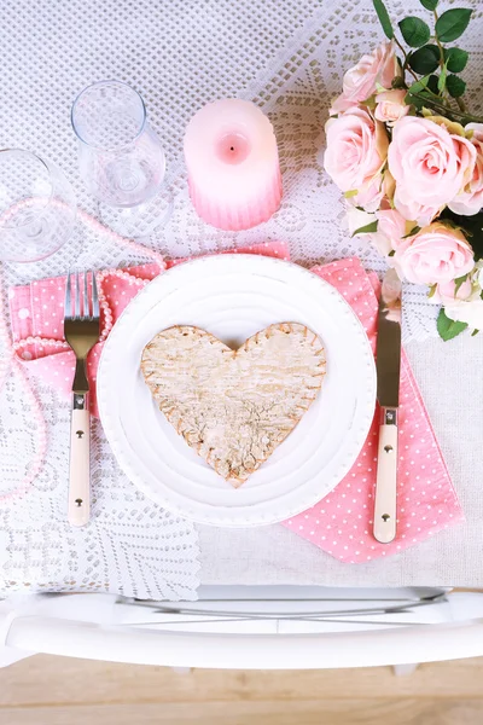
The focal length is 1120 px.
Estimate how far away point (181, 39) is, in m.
0.94
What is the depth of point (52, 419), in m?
0.89
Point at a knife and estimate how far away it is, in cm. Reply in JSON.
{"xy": [388, 405], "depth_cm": 86.2}
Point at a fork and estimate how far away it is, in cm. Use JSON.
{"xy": [81, 417], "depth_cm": 87.6}
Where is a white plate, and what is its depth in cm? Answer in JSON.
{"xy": [236, 320], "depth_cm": 88.5}
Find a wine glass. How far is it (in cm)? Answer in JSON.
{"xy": [121, 157], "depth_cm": 89.2}
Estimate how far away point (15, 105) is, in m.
0.94
